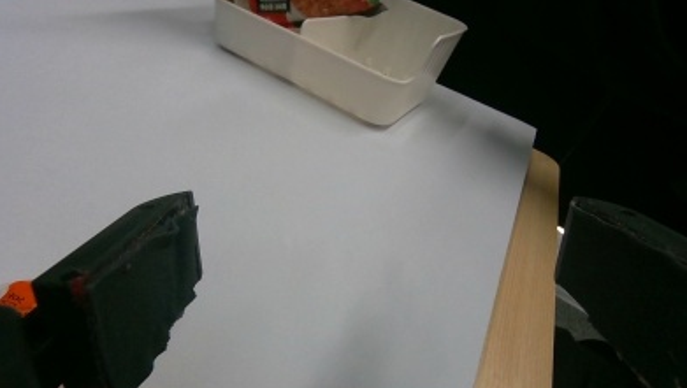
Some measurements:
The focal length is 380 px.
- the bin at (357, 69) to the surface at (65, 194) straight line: 23.1 cm
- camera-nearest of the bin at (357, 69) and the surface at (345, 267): The surface at (345, 267)
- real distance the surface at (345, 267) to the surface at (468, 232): 10.8 cm
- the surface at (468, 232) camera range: 27.5 cm
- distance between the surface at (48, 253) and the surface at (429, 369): 18.3 cm
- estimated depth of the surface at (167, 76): 32.4 cm
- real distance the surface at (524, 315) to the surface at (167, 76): 33.1 cm
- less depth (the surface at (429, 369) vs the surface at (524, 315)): The surface at (429, 369)
